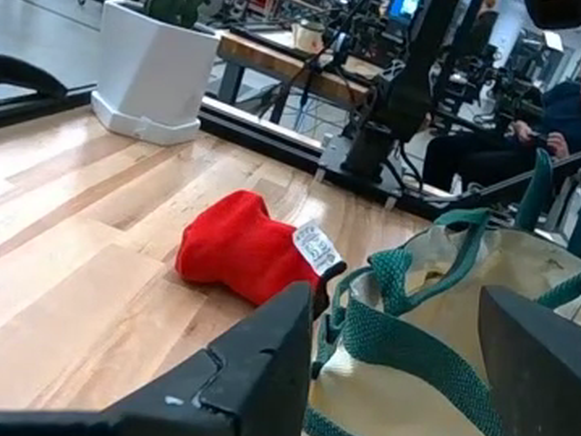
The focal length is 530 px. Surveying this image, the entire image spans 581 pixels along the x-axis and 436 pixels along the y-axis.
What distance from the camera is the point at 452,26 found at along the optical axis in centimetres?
65.9

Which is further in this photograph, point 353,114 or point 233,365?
point 353,114

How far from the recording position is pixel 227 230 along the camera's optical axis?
1.350 ft

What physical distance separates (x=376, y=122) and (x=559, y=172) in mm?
267

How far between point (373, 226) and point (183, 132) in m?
0.268

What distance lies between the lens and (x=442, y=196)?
0.770 m

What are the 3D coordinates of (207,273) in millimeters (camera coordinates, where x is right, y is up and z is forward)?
(-61, -42, 408)

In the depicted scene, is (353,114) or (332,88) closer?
(353,114)

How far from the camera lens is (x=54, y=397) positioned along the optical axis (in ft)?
0.952

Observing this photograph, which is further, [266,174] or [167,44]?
[266,174]

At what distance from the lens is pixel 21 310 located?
1.123 feet

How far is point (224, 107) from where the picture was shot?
2.857 feet

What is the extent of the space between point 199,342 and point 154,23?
38.4 centimetres

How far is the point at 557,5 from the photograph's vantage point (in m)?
0.364

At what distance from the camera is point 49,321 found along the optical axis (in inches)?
13.41

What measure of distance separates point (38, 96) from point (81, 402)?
1.468ft

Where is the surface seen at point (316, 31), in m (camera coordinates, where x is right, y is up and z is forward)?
(0.104, 0.706, 1.998)
